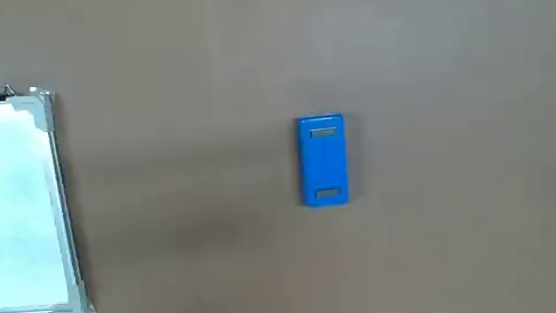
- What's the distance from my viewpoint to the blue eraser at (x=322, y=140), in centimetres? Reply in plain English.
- The z-distance from the camera to the blue eraser at (x=322, y=140) is 51.4 centimetres.
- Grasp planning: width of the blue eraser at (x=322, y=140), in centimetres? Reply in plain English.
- Edge to edge, the blue eraser at (x=322, y=140) spans 5.3 centimetres.
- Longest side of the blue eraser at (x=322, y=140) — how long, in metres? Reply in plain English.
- Based on the photo, the length of the blue eraser at (x=322, y=140) is estimated at 0.108 metres.
